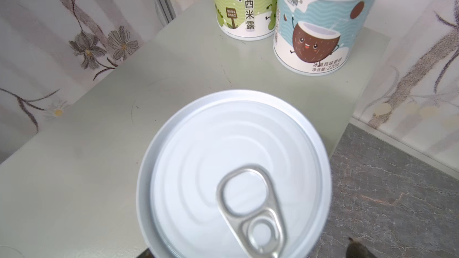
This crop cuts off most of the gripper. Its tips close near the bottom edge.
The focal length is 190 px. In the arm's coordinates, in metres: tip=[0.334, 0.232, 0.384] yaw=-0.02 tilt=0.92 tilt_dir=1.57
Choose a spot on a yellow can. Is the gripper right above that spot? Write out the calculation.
Yellow can: pixel (232, 187)
Where the gripper would land: (252, 254)
Offset right in the image ≈ -0.007 m
Offset up in the image ≈ 0.024 m
Image right, in the arm's axes = (cos(yaw), sin(yaw)) = (cos(-0.02), sin(-0.02)) = (1.000, -0.020)
Image up, in the arm's axes = (-sin(yaw), cos(yaw)) = (0.020, 1.000)
Move = offset right × image right + offset up × image up = -0.007 × (1.000, -0.020) + 0.024 × (0.020, 1.000) = (-0.007, 0.024) m
Target = tip + move = (0.334, 0.232) + (-0.007, 0.024) = (0.327, 0.256) m
Length of the move = √((-0.007)² + 0.024²) = 0.025 m
Lined up (within 0.02 m)? 0.025 ≥ 0.02, so no
